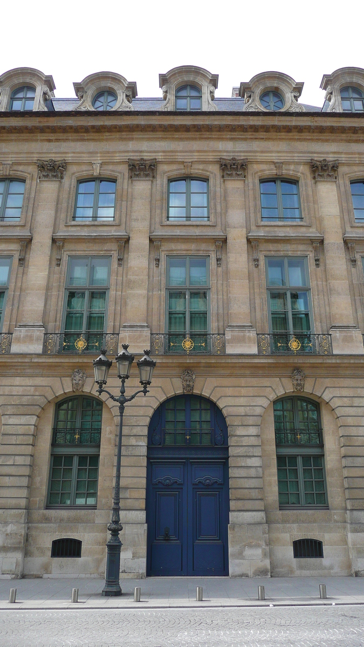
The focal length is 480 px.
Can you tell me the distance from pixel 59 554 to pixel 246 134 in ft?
56.4

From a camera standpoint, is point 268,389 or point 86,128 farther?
point 86,128

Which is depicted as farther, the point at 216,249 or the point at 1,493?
the point at 216,249

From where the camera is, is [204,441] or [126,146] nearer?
[204,441]

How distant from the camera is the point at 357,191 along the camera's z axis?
19781 millimetres

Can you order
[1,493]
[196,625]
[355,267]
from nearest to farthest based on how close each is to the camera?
[196,625]
[1,493]
[355,267]

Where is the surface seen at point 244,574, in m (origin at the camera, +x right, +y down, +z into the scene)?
(1.91, 7.65, 14.56)

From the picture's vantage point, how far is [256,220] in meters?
19.0

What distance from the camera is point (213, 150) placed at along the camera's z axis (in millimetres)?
19719

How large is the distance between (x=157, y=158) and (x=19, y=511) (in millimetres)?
14144

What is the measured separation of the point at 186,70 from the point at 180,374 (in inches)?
548

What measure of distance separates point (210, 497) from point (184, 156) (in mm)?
13272

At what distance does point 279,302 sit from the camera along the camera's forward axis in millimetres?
18062

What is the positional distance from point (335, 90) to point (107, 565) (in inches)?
812

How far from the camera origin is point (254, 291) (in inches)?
709

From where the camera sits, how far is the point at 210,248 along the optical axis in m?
18.5

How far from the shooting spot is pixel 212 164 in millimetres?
19703

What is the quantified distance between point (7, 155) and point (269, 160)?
10.8m

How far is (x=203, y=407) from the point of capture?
1678 centimetres

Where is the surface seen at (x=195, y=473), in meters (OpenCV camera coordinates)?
(0.45, 5.06, 16.11)

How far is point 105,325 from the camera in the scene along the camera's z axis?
17.6 m

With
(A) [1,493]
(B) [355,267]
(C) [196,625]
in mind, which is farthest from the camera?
(B) [355,267]

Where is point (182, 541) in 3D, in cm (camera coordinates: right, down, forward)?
(0, 702, 1541)
